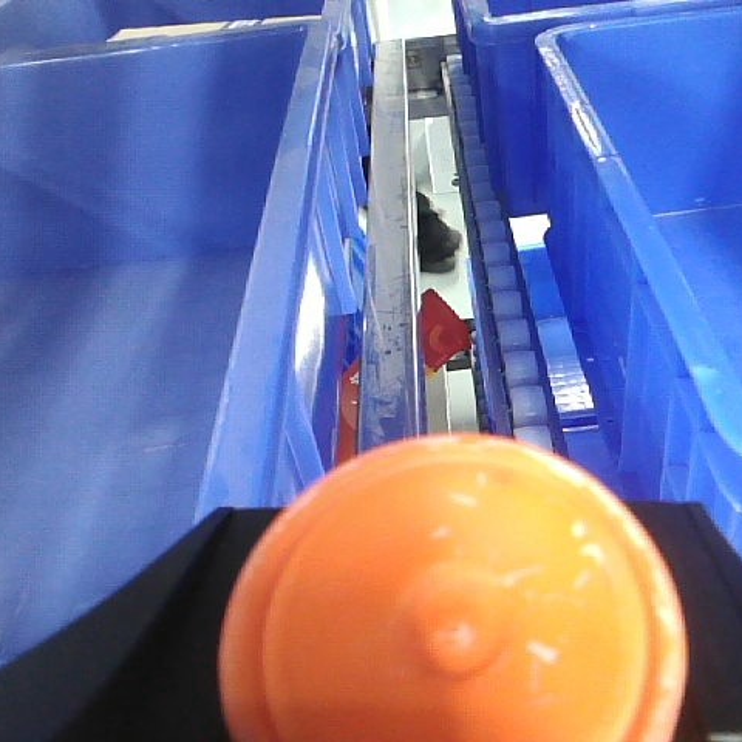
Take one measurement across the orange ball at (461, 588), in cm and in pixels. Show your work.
Actual size ≈ 4.7 cm
Edges: (235, 588), (673, 588)
Apparent size = 673 − 235 = 438 px
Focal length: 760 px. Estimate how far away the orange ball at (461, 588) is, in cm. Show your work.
Depth = focal length × actual size ÷ apparent size = 760 × 4.7 ÷ 438 = 8.2 cm
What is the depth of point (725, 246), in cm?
60.9
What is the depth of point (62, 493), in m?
0.46
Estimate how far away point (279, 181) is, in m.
0.36
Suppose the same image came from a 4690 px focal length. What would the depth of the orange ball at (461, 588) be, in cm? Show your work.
Depth = focal length × actual size ÷ apparent size = 4690 × 4.7 ÷ 438 = 50.3 cm
